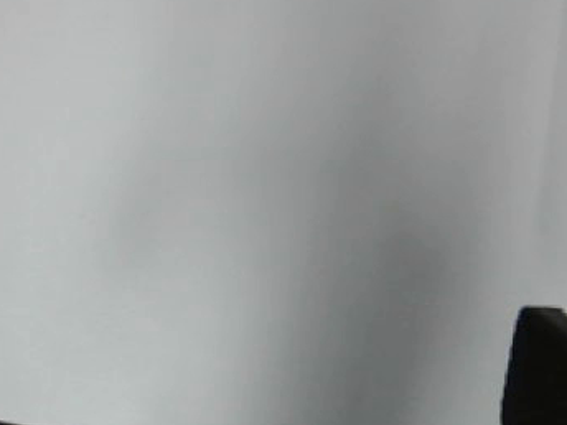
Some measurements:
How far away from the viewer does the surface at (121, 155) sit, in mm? about 299 mm
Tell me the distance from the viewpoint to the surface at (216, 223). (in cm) about 30.7 cm
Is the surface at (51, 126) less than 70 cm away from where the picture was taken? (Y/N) Y
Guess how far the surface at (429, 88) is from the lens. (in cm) about 30.7 cm
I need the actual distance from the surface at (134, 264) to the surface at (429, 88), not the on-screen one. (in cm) about 12.9 cm
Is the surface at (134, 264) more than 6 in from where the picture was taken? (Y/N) Y
